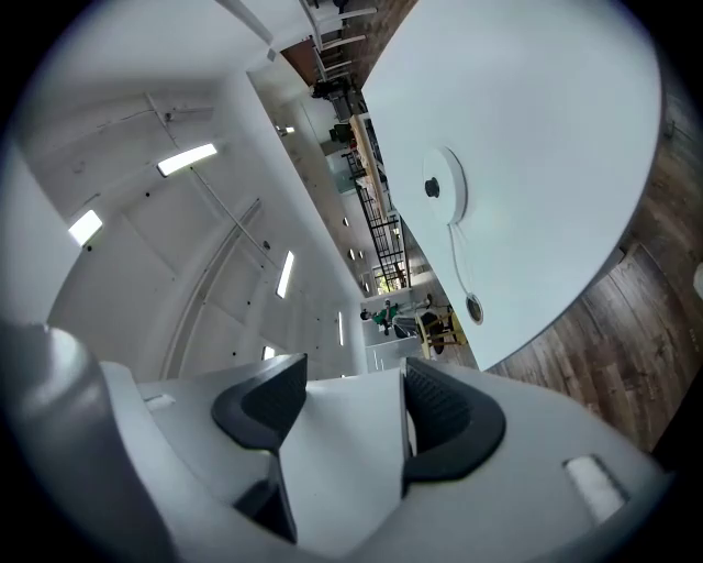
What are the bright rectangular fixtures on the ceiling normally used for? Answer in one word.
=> Lighting
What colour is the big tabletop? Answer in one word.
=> White
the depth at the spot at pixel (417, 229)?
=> The camera is 0.5 m from the spot at pixel (417, 229).
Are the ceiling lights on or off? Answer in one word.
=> On
